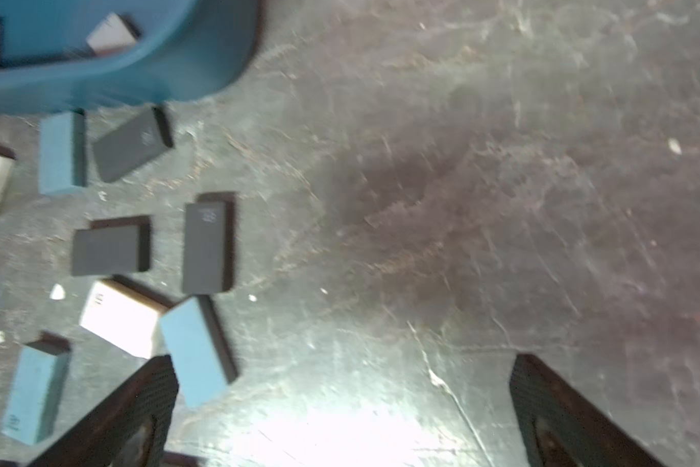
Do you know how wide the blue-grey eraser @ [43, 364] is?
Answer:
2.7 cm
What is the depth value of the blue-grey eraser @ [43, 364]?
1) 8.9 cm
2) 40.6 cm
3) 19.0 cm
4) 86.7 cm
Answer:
3
